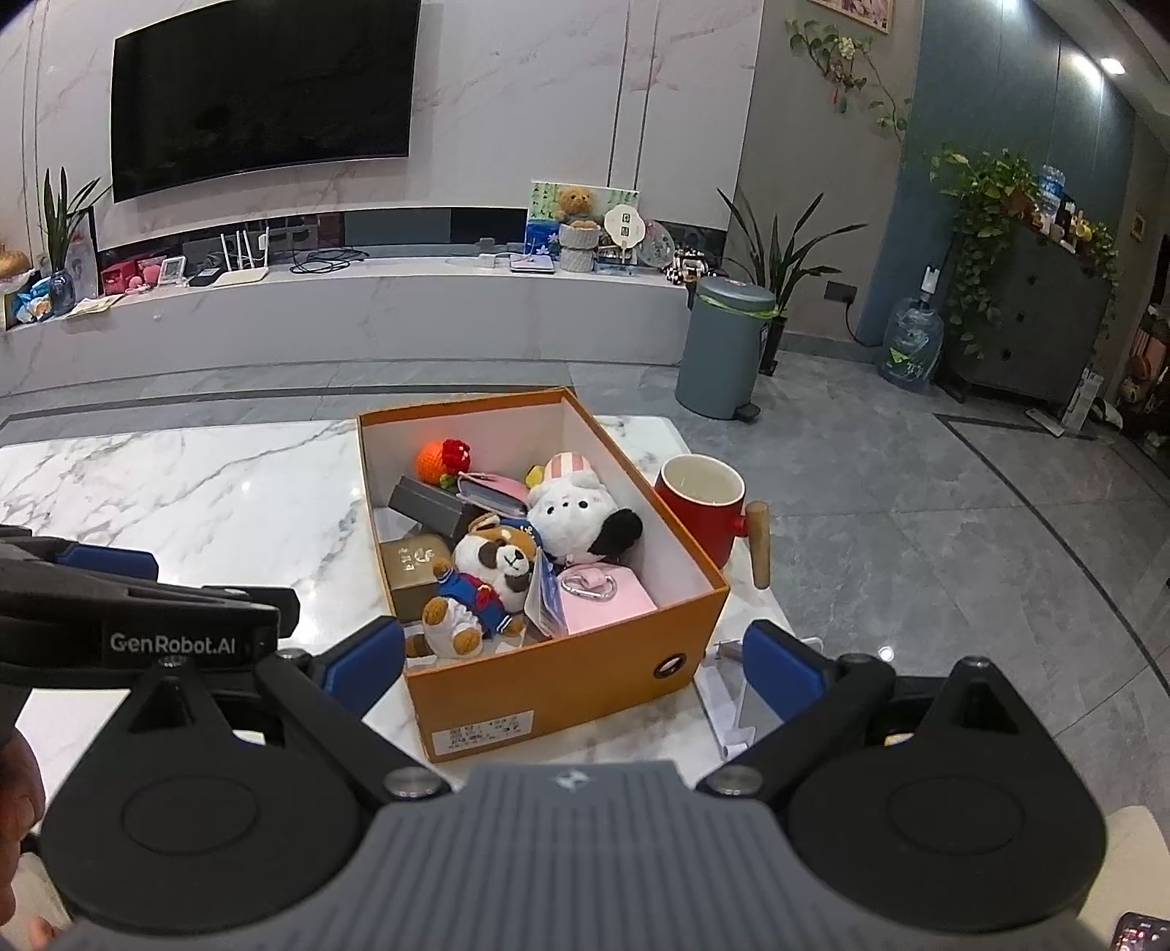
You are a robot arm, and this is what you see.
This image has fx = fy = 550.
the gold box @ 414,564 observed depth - 432 millimetres
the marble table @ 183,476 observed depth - 553 millimetres
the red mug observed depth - 466 millimetres
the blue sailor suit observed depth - 379 millimetres
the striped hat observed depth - 494 millimetres
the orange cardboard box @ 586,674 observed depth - 341 millimetres
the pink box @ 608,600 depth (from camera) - 430 millimetres
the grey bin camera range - 1513 millimetres
